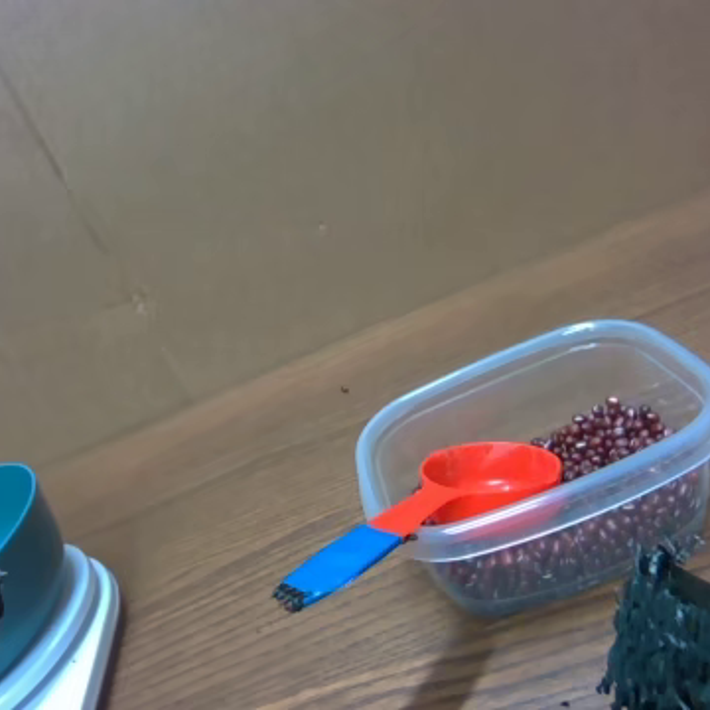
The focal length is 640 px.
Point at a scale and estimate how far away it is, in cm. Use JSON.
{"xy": [54, 679], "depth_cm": 34.3}
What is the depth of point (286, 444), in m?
0.50
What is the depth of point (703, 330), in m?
0.41
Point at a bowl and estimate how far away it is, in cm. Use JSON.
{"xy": [513, 559], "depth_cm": 25.8}
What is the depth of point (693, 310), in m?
0.43
